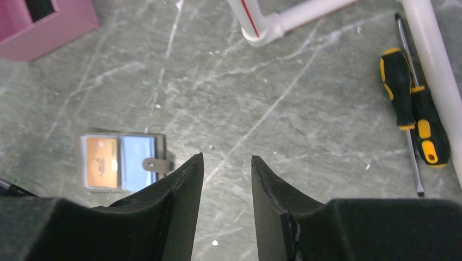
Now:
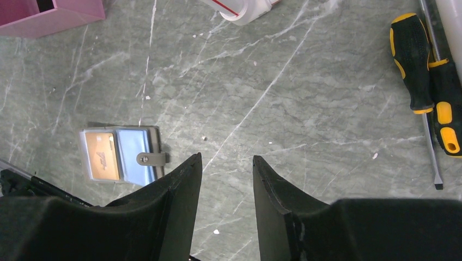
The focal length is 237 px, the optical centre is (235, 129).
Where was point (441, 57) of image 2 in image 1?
[419, 85]
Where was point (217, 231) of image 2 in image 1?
[215, 242]
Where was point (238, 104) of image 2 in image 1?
[247, 116]
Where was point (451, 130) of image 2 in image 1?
[430, 143]
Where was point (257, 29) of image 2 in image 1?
[269, 51]
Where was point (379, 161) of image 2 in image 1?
[371, 172]
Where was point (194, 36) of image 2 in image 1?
[211, 53]
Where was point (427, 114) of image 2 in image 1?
[411, 130]
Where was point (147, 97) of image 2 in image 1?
[157, 106]
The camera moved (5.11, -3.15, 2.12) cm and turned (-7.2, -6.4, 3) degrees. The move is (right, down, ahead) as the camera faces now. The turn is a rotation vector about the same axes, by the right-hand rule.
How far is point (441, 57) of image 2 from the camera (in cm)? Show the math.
In image 1: (419, 85)
Lens distortion: small
Without the rotation = (419, 85) rotated by (7.2, 6.4, -3) degrees = (470, 35)
Disparity in x = 470 - 441 = 29 px
Pixels from centre = 470 - 235 = 235 px
Depth = (focal length · move right - pixels from centre · move ahead) / disparity = (237 · 5.11 - 235 · 2.12) / 29 = (1211.07 - 498.2) / 29 = 712.87 / 29 = 24.6 cm
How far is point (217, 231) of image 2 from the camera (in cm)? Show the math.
In image 1: (215, 242)
Lens distortion: small
Without the rotation = (215, 242) rotated by (7.2, 6.4, -3) degrees = (247, 207)
Disparity in x = 247 - 217 = 30 px
Pixels from centre = 247 - 235 = 12 px
Depth = (focal length · move right - pixels from centre · move ahead) / disparity = (237 · 5.11 - 12 · 2.12) / 30 = (1211.07 - 25.44) / 30 = 1185.63 / 30 = 39.5 cm
